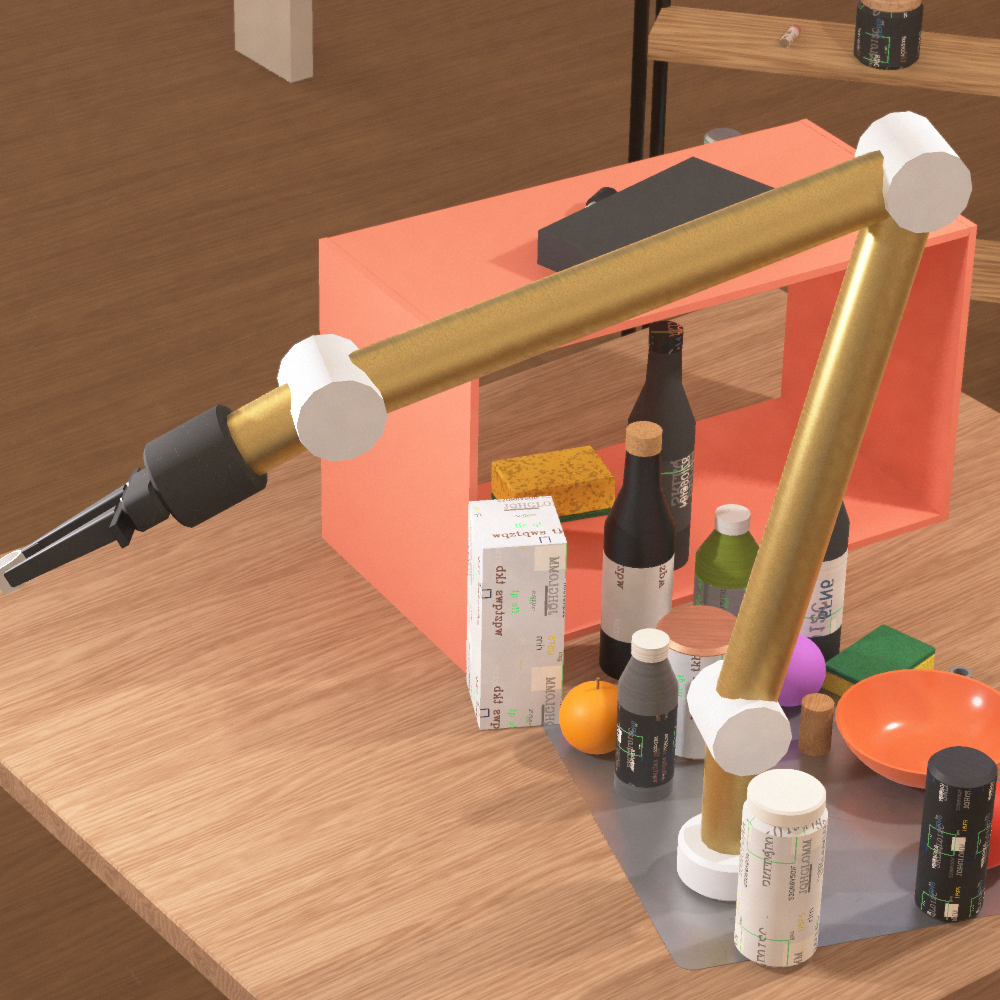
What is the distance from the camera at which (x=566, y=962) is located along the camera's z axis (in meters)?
2.593

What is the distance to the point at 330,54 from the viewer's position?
5900 mm

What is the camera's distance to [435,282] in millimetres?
2897

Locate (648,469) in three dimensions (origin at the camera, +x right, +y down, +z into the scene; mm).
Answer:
(123, -25, 2832)

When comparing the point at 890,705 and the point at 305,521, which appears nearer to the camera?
the point at 890,705

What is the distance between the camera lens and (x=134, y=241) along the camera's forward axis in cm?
526.9

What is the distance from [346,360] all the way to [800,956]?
604 mm

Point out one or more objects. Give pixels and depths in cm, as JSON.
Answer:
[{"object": "jar", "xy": [781, 868], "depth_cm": 253.5}, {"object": "bowl", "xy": [917, 720], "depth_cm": 286.3}]

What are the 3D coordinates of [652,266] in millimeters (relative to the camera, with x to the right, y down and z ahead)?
(105, -161, 2358)

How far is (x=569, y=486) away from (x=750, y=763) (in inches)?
22.52

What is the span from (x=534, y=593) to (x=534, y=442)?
1.634ft

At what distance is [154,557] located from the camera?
10.113 ft

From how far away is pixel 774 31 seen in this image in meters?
4.510

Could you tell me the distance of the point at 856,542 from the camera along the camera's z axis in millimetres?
3112

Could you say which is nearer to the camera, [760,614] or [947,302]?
[760,614]

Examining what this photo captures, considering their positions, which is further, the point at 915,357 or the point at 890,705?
the point at 915,357

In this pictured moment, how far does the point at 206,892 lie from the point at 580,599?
20.31 inches

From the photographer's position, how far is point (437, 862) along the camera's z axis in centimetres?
269.8
